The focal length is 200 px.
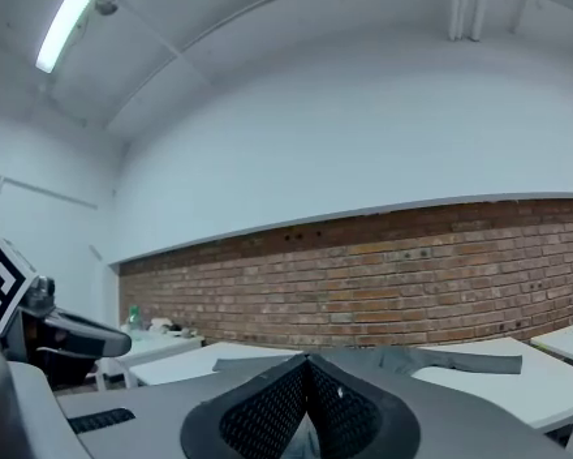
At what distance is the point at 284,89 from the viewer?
134.4 centimetres

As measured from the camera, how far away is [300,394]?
0.082m

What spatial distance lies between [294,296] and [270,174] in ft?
2.379

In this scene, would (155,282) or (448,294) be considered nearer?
(448,294)

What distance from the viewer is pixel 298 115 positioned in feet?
3.973

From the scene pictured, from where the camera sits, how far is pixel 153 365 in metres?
0.693

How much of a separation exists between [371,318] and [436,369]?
0.422 metres

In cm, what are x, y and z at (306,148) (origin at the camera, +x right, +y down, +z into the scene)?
(10.9, -47.1, 111.2)

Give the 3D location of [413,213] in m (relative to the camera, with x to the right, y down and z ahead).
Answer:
(0.650, -0.102, 0.903)

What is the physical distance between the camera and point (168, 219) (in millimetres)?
1509

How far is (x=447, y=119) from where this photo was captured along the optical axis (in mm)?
815

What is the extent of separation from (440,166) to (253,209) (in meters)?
1.012

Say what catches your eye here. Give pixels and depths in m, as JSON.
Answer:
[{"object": "grey dress", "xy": [427, 360], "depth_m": 0.491}]

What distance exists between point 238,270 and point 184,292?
580mm

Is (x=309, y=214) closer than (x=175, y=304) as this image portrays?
Yes

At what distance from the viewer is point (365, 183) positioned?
913mm

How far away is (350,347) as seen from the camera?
0.846 m

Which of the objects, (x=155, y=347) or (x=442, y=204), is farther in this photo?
(x=155, y=347)
